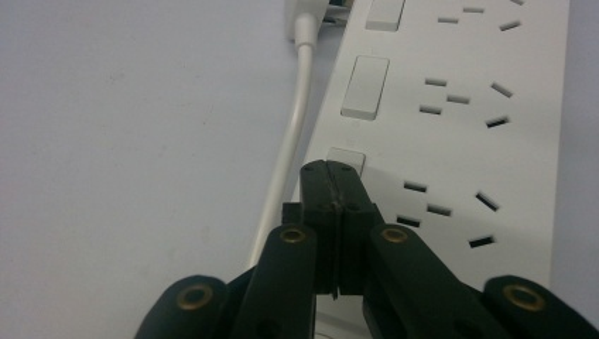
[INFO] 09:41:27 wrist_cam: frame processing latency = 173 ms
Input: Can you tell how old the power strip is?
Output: No, the photo can't show that
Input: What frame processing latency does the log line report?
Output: 173 ms
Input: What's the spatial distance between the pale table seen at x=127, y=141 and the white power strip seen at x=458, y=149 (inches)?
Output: 6.5 inches
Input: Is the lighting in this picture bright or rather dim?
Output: Rather dim
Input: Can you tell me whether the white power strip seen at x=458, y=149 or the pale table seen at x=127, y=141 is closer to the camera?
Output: the white power strip
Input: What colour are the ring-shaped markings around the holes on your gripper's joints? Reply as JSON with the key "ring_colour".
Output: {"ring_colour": "brass"}
